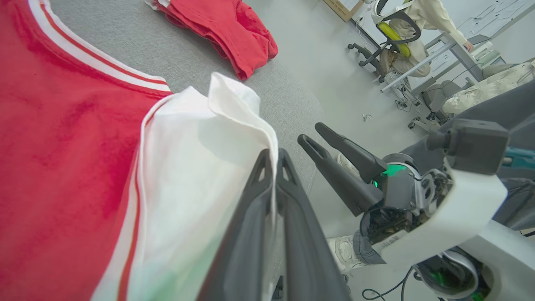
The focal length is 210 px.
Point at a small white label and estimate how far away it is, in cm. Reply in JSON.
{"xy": [394, 237], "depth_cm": 14.0}
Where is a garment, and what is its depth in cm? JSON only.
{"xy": [426, 11], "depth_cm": 173.9}
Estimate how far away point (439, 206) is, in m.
0.12
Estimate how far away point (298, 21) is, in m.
1.91
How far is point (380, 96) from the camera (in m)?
2.08
